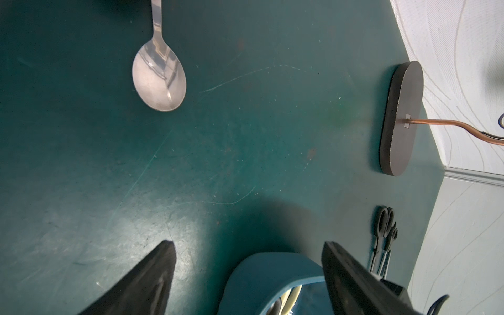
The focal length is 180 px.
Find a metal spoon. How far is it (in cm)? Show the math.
Location: (160, 82)
Edges: (133, 64), (172, 51)
Size in the image = √((172 − 133)² + (64 − 51)²) = 41 px
Physical size ≈ 2.8 cm
Depth = focal length × physical size / size in the image = 180 × 2.8 / 41 = 12.3 cm
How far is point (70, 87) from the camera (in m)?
0.115
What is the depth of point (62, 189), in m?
0.120
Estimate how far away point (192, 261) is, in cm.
17.6
